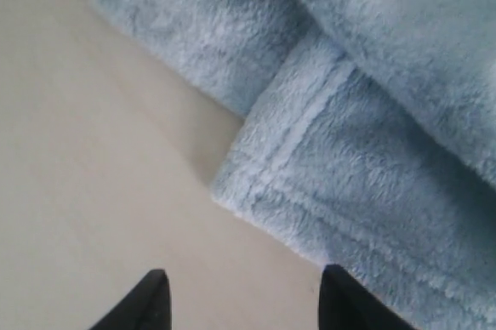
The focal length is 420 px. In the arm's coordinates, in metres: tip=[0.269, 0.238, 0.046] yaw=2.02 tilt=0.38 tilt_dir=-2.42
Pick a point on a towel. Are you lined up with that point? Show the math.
Towel: pixel (381, 169)
Where the gripper would land: (253, 267)
Gap right in the image ≈ 0.046 m
Gap up in the image ≈ 0.039 m
Image right, in the arm's axes = (cos(yaw), sin(yaw)) = (cos(2.02), sin(2.02)) = (-0.434, 0.901)
Image up, in the arm's axes = (-sin(yaw), cos(yaw)) = (-0.901, -0.434)
Move = gap right · image right + gap up · image up = 0.046 · (-0.434, 0.901) + 0.039 · (-0.901, -0.434) = (-0.055, 0.025) m
New position = tip + move = (0.269, 0.238) + (-0.055, 0.025) = (0.214, 0.263) m
Length of the move = √((-0.055)² + 0.025²) = 0.060 m
Lined up (within 0.02 m)? 0.060 ≥ 0.02, so no
